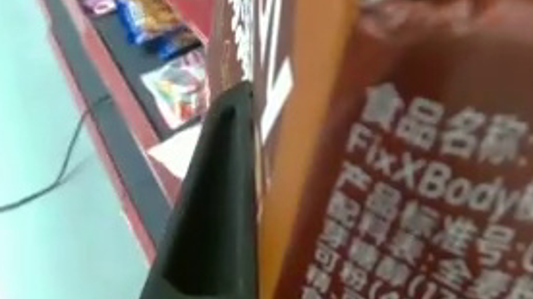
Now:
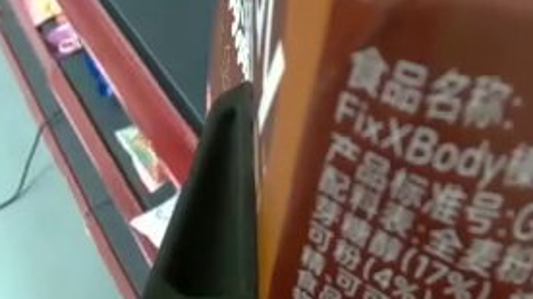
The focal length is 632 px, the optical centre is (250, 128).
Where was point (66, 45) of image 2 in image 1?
[101, 7]
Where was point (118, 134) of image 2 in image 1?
[145, 79]
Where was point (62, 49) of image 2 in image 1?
[97, 10]
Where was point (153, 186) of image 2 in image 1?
[175, 123]
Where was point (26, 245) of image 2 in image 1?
[62, 229]
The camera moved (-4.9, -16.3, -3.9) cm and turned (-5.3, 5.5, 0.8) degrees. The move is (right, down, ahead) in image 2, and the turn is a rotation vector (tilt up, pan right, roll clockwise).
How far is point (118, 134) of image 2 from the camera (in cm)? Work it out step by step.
Same point in image 1: (145, 79)
Lens distortion: small
Without the rotation = (145, 79) rotated by (5.3, -5.5, -0.8) degrees = (79, 20)
Shift in y = 20 - 134 = -114 px
Pixels from centre = 20 - 128 = -108 px
Depth = (focal length × move down - pixels from centre × move ahead) / shift = (632 × (-16.3) - (-108) × (-3.9)) / (-114) = (-10301.6 - 421.2) / (-114) = -10722.8 / (-114) = 94.1 cm
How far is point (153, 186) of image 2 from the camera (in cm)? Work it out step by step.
Same point in image 1: (175, 123)
Lens distortion: small
Without the rotation = (175, 123) rotated by (5.3, -5.5, -0.8) degrees = (112, 65)
Shift in y = 65 - 186 = -121 px
Pixels from centre = 65 - 128 = -63 px
Depth = (focal length × move down - pixels from centre × move ahead) / shift = (632 × (-16.3) - (-63) × (-3.9)) / (-121) = (-10301.6 - 245.7) / (-121) = -10547.3 / (-121) = 87.2 cm
